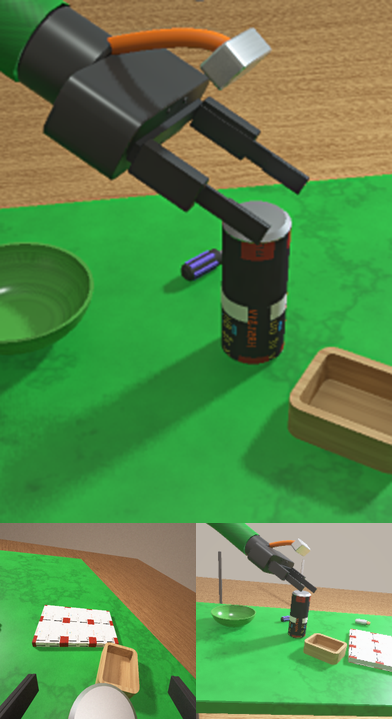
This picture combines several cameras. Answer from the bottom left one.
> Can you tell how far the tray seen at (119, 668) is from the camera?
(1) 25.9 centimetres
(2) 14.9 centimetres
1
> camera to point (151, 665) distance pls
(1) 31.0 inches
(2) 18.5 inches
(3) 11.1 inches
3
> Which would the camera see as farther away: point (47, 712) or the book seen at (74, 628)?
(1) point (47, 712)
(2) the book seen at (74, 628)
2
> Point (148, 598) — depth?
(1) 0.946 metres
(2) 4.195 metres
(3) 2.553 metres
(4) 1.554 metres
3
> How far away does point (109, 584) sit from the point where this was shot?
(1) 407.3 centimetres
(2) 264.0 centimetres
2
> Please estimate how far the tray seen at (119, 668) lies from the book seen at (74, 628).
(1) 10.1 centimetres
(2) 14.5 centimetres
2
